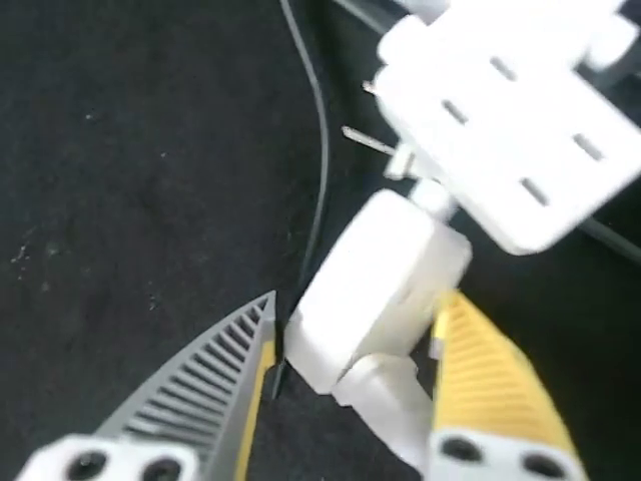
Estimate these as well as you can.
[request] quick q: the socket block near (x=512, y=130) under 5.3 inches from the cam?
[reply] Yes
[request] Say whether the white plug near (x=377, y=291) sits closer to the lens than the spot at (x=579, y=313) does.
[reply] Yes
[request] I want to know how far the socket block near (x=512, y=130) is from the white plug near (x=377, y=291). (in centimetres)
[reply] 4.3 centimetres
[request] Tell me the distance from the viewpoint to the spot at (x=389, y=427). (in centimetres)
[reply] 9.7 centimetres
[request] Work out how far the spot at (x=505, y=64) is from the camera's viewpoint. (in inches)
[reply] 3.6 inches
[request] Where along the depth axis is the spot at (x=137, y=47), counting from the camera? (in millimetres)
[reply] 130 millimetres
